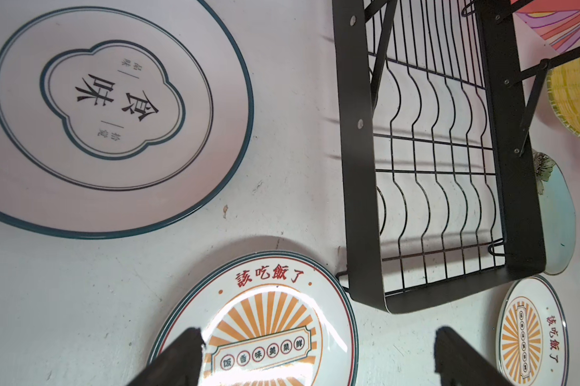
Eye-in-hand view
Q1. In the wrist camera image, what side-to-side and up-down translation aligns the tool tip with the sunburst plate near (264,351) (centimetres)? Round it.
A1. 5 cm to the left, 13 cm down

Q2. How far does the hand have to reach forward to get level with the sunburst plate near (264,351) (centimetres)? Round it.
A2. 9 cm

